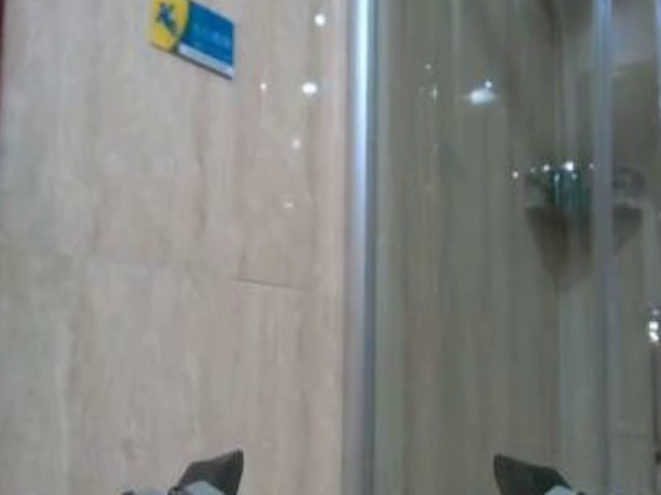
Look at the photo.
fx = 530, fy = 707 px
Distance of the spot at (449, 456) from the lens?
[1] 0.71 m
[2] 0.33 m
1
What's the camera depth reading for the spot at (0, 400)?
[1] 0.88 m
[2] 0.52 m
2
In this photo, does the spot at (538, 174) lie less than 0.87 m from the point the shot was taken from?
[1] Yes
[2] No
1
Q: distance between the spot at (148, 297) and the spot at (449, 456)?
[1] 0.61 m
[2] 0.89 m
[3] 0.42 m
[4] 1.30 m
3
